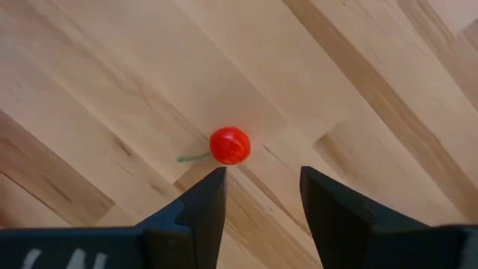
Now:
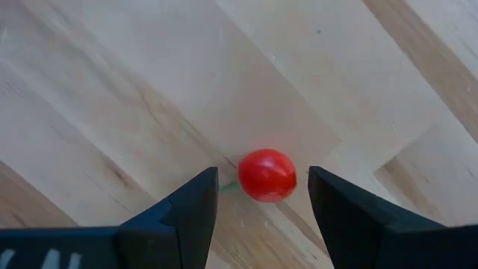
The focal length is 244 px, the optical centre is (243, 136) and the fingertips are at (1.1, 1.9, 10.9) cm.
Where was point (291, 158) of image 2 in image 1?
[247, 134]
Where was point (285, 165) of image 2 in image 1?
[243, 139]
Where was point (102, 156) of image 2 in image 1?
[110, 133]
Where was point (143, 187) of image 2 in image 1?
[142, 157]
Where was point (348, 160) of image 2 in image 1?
[292, 135]
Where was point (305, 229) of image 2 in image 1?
[261, 185]
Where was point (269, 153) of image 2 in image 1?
[231, 129]
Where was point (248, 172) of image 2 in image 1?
[216, 143]
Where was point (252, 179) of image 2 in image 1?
[220, 148]
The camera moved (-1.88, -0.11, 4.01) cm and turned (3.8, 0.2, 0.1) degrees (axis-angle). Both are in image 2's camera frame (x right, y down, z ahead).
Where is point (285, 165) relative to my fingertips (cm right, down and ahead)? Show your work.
In image 1: (243, 139)
Lens distortion: small
With the camera's turn undone = (243, 139) rotated by (-3.8, -0.2, -0.1) degrees = (242, 155)
Disparity in x = 242 - 285 = -43 px
Pixels from centre = 242 - 243 = -1 px
Depth = (focal length * move right - pixels from centre * move ahead) / disparity = (244 * (-1.88) - (-1) * 4.01) / (-43) = (-458.72 - (-4.01)) / (-43) = -454.71 / (-43) = 10.6 cm
Right of the camera = (x - centre x) * depth / focal length = (285 - 243) * 10.6 / 244 = 1.8 cm
Down from the camera = (y - centre y) * depth / focal length = (165 - 136) * 10.6 / 244 = 1.3 cm
Offset = (right, down, depth) - fingertips = (1.8, 1.3, 10.6) - (1.1, 1.9, 10.9) = (0.7, -0.6, -0.3) cm
Between the fingers? yes
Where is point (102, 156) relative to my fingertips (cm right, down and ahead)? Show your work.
In image 1: (110, 133)
Lens distortion: small
With the camera's turn undone = (110, 133) rotated by (-3.8, -0.2, -0.1) degrees = (109, 149)
Disparity in x = 109 - 102 = 7 px, too small to triangulate
Estimated depth ≈ 12.3 cm
Right of the camera = (x - centre x) * depth / focal length = (102 - 243) * 12.3 / 244 = -7.1 cm
Down from the camera = (y - centre y) * depth / focal length = (156 - 136) * 12.3 / 244 = 1.0 cm
Offset = (right, down, depth) - fingertips = (-7.1, 1.0, 12.3) - (1.1, 1.9, 10.9) = (-8.2, -0.9, 1.4) cm
Between the fingers? no
